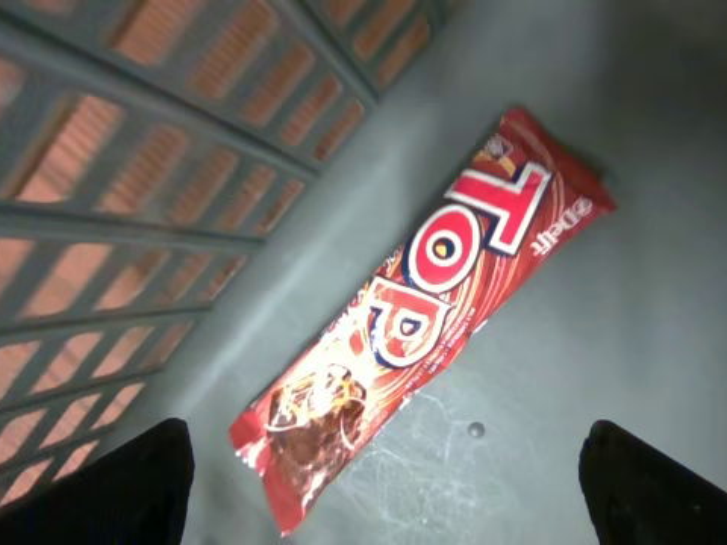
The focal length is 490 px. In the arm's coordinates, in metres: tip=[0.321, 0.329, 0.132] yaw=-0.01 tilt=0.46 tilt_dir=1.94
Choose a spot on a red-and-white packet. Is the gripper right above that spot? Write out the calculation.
Red-and-white packet: pixel (524, 199)
Spot straight below the gripper: (423, 356)
Gap right in the image ≈ 0.035 m
Gap up in the image ≈ 0.057 m
Image right, in the arm's axes = (cos(yaw), sin(yaw)) = (cos(-0.01), sin(-0.01)) = (1.000, -0.010)
Image up, in the arm's axes = (-sin(yaw), cos(yaw)) = (0.010, 1.000)
Move = gap right × image right + gap up × image up = 0.035 × (1.000, -0.010) + 0.057 × (0.010, 1.000) = (0.036, 0.057) m
Goal = tip + move = (0.321, 0.329) + (0.036, 0.057) = (0.357, 0.386) m
Distance to move = √(0.036² + 0.057²) = 0.067 m
Lined up (within 0.02 m)? 0.067 ≥ 0.02, so no
